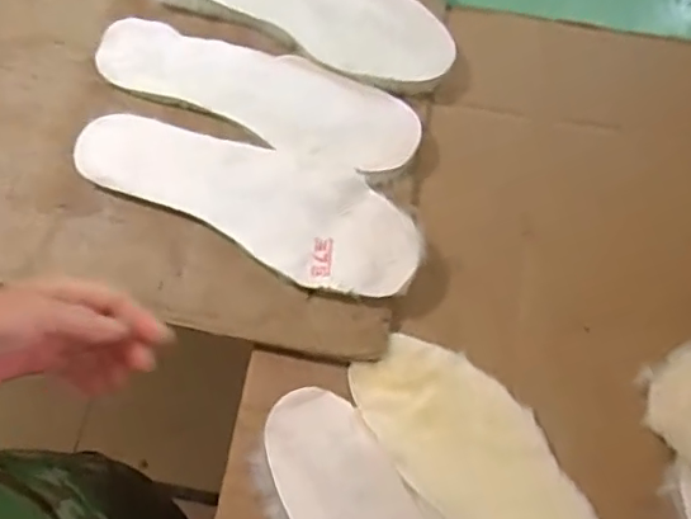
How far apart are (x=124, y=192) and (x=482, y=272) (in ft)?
0.922

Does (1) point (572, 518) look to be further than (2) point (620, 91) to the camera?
No

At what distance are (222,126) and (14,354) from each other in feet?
0.810

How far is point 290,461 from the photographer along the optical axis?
1.519ft

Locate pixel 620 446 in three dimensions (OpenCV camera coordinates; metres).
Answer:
(0.188, 0.127, 0.493)

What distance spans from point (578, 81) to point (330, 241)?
0.861 ft

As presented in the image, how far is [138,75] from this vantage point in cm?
57.0

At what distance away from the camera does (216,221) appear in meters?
0.525

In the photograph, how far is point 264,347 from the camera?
1.652ft

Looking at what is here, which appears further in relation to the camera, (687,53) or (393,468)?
(687,53)

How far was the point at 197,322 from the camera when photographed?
1.649ft

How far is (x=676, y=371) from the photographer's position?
495 mm

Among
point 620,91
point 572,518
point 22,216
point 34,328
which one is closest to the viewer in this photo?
point 34,328

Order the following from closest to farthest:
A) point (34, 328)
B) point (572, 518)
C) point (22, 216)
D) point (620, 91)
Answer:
point (34, 328)
point (572, 518)
point (22, 216)
point (620, 91)

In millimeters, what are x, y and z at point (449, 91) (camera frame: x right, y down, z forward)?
(86, -140, 592)

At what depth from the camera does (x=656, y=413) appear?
0.495 metres

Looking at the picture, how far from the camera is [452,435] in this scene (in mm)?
476

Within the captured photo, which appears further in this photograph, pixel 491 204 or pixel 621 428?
pixel 491 204

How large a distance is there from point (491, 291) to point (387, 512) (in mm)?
183

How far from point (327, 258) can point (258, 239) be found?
5.4 cm

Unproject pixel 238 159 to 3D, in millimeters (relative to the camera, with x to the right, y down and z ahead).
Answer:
(-83, -77, 540)

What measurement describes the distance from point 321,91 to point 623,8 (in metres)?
0.359

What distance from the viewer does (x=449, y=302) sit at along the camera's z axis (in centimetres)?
53.3
